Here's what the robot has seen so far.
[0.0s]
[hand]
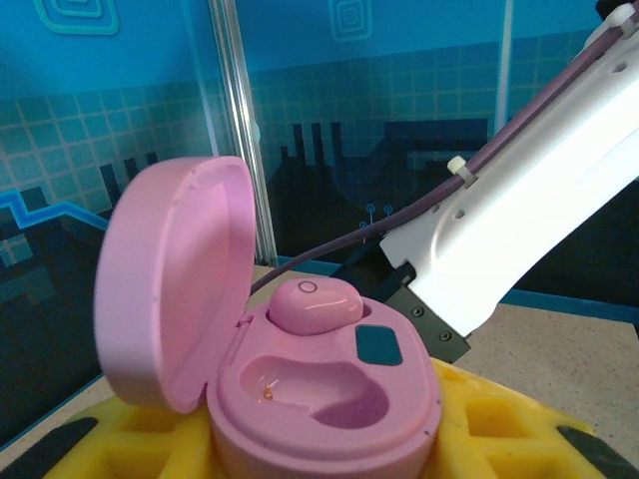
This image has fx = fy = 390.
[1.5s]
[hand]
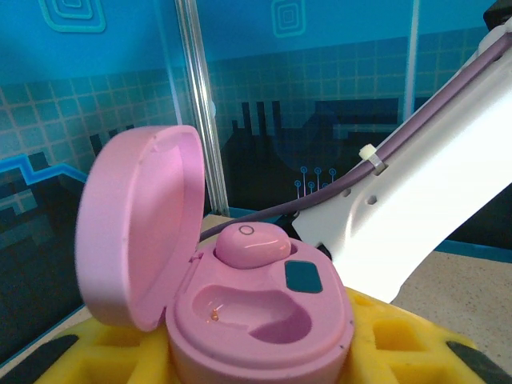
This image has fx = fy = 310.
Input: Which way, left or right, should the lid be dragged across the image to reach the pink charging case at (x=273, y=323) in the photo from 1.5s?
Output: right
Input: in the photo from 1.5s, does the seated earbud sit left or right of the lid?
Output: right
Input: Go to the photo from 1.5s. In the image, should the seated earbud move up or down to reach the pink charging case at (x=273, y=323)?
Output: down
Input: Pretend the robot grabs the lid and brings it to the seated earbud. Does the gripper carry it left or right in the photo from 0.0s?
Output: right
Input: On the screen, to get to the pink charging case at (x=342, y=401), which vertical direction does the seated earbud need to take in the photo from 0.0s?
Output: down
